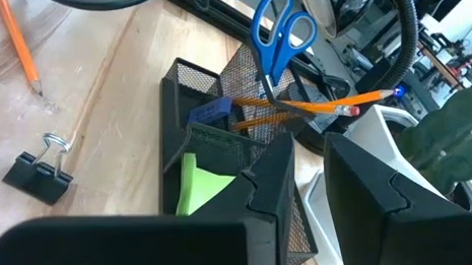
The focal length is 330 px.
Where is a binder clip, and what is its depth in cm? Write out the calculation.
Location: (34, 177)
Endpoints: (22, 153), (68, 183)
Apparent size = sqrt((68 - 22)**2 + (183 - 153)**2) = 55 px
Real size ~ 3.2 cm
Depth = focal length * real size / apparent size = 330 * 3.2 / 55 = 19.2 cm
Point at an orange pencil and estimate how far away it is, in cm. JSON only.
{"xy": [17, 38], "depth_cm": 27.5}
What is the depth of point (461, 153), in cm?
27.1
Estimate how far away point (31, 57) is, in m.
0.273
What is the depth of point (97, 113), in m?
0.277
